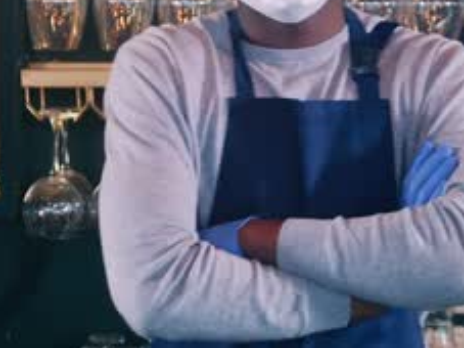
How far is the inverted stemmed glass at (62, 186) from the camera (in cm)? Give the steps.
Edges: (58, 108), (58, 240)
Real span ≈ 26.8 cm
Span in pixels = 240 − 108 = 132 px
Focal length ≈ 1550 px
Depth = focal length × real span ÷ span in pixels = 1550 × 26.8 ÷ 132 = 314.7 cm
